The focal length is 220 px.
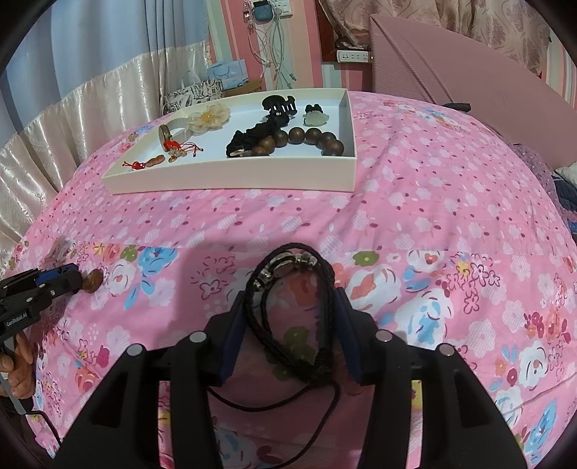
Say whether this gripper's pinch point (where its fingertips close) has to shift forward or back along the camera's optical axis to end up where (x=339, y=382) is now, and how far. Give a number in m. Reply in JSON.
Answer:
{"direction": "back", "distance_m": 0.039}

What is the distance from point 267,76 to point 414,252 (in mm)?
1133

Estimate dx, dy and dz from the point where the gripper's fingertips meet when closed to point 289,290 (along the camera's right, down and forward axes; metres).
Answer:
(-0.001, -0.005, -0.001)

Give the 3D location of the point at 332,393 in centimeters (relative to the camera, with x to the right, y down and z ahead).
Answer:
(2.1, 7.6, 8.7)

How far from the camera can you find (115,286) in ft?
0.466

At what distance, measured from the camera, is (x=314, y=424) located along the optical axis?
77 mm

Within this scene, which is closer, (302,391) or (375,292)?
(302,391)

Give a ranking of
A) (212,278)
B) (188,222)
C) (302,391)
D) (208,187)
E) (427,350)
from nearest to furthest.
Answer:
(427,350) < (302,391) < (212,278) < (188,222) < (208,187)

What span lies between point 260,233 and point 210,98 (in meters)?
0.767

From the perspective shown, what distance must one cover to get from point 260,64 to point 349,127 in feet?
3.274

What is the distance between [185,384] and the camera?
0.050 meters

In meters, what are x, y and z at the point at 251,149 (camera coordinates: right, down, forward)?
(-0.040, -0.092, 0.220)

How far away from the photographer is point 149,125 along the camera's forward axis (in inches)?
16.14

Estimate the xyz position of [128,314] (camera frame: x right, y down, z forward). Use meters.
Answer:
(-0.118, 0.057, 0.125)

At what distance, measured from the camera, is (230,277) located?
0.457 ft

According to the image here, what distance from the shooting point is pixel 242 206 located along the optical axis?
0.184 metres

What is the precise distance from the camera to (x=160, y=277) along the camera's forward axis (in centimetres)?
14.4

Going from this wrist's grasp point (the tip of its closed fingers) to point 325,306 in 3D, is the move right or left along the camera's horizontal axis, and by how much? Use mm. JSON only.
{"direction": "right", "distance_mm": 18}

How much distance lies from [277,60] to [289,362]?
1165 mm

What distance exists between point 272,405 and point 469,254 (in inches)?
6.27

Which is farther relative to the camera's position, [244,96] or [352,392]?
[244,96]

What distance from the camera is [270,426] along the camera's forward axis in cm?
7.9

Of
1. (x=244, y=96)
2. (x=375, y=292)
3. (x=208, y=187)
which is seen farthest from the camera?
(x=244, y=96)

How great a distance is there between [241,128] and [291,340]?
29.9 centimetres

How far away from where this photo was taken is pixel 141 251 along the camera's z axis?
16.4cm

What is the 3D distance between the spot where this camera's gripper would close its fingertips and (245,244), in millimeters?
52

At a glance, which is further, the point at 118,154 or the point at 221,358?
the point at 118,154
